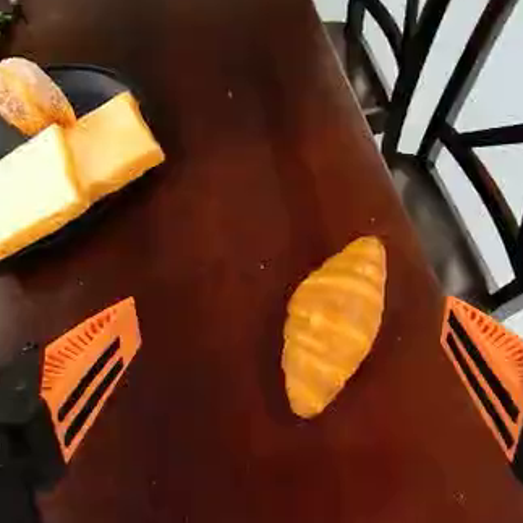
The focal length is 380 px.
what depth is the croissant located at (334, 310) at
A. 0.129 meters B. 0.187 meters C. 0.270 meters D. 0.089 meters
C. 0.270 meters
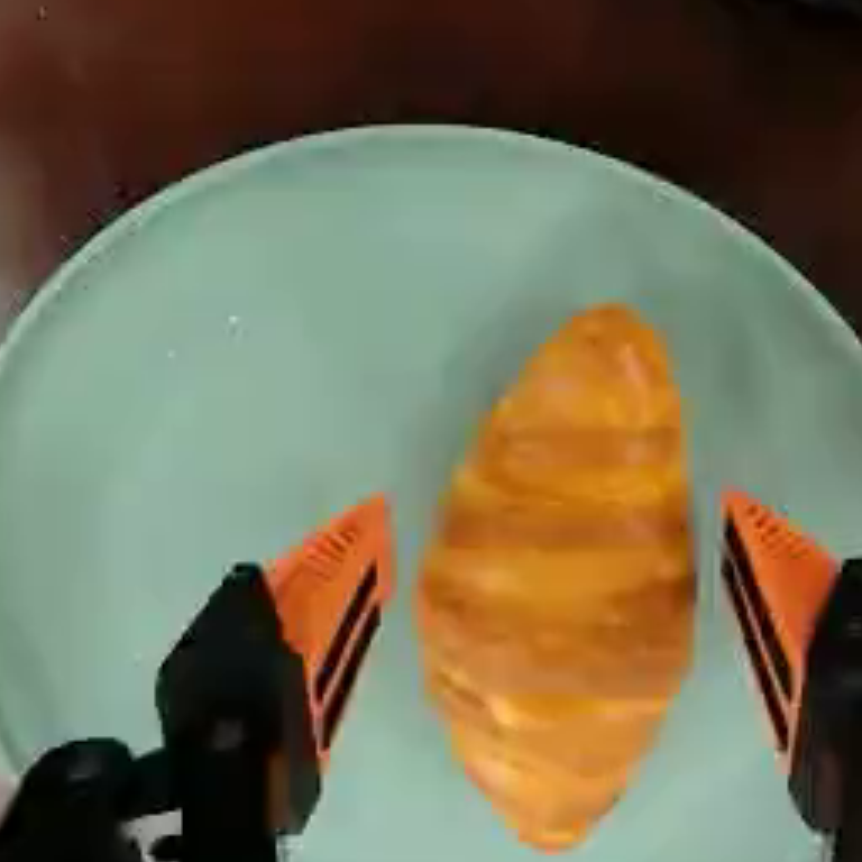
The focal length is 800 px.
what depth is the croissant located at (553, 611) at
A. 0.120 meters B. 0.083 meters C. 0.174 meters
C. 0.174 meters
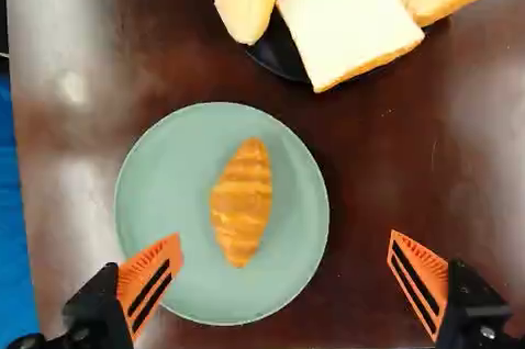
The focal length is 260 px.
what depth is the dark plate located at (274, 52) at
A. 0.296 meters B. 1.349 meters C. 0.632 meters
A. 0.296 meters
